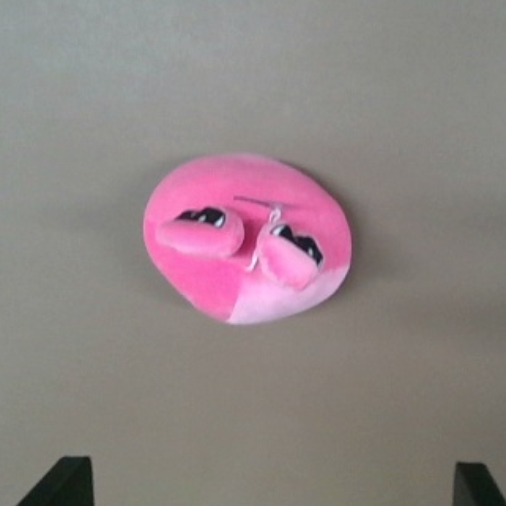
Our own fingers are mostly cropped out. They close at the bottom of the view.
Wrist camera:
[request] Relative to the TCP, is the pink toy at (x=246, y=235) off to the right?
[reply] No.
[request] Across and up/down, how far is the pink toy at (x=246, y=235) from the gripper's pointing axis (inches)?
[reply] 1.6 in to the left, then 2.4 in up.
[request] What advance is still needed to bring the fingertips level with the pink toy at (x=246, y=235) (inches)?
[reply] 12.4 in.
